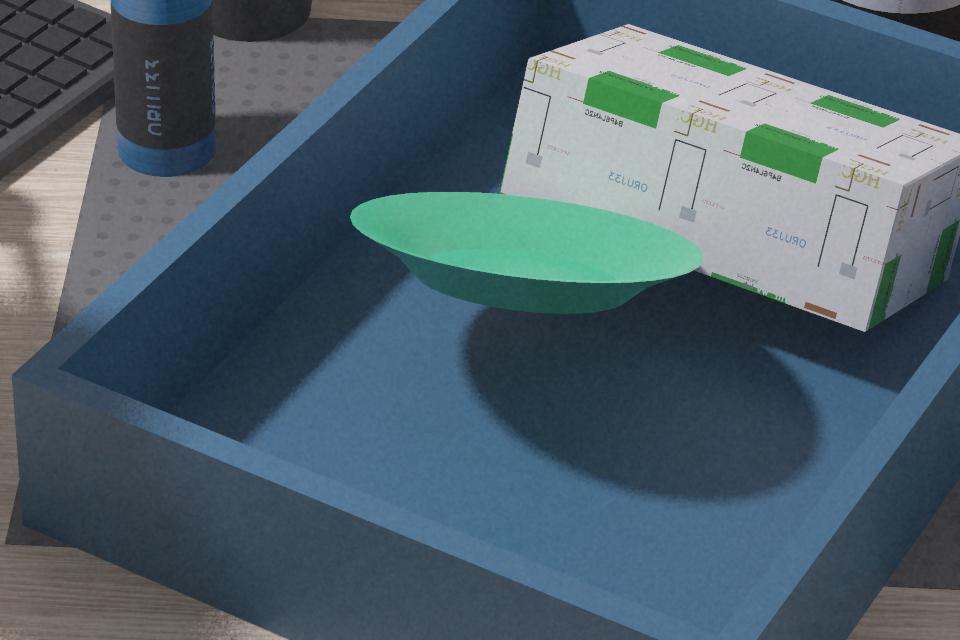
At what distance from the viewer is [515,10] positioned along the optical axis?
1.49 metres

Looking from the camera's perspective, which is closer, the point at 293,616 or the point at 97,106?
the point at 293,616

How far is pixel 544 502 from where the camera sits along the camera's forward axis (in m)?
1.28

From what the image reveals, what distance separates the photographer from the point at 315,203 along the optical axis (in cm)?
137.1

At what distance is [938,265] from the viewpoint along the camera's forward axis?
1.38 m

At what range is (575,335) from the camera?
53.69 inches

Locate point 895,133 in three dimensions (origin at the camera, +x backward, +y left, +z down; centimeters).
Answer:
(-136.4, -17.3, -7.8)

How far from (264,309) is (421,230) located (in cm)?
8.2

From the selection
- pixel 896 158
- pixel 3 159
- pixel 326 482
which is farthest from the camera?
pixel 3 159

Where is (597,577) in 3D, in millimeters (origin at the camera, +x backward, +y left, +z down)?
(-1248, -45, 98)

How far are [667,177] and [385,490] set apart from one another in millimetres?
179

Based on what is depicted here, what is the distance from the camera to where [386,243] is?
4.119 ft

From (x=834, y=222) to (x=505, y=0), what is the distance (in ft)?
0.77

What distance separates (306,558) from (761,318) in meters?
0.28

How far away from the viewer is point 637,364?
1350mm

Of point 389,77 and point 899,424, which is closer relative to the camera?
point 899,424

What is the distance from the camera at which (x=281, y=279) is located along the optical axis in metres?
1.37

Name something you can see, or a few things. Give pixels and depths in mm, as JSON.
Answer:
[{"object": "plate", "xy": [525, 249], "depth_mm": 1339}]
